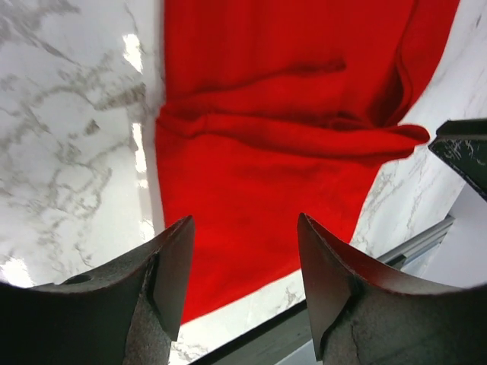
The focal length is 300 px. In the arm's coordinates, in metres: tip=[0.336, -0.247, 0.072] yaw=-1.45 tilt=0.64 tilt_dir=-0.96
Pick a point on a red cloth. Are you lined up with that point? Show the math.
Red cloth: at (290, 93)
Where the gripper would land if lowered vertically: (199, 176)
Error right in the image ≈ 0.064 m
Error up in the image ≈ 0.042 m
Image right, in the arm's axes = (cos(yaw), sin(yaw)) = (cos(-1.45), sin(-1.45)) = (0.121, -0.993)
Image up, in the arm's axes = (-sin(yaw), cos(yaw)) = (0.993, 0.121)
Move = error right · image right + error up · image up = 0.064 · (0.121, -0.993) + 0.042 · (0.993, 0.121) = (0.049, -0.058) m
New position = tip + move = (0.336, -0.247) + (0.049, -0.058) = (0.385, -0.305) m
Length of the move = √(0.049² + (-0.058)²) = 0.076 m
Lined up (within 0.02 m)? 0.076 ≥ 0.02, so no
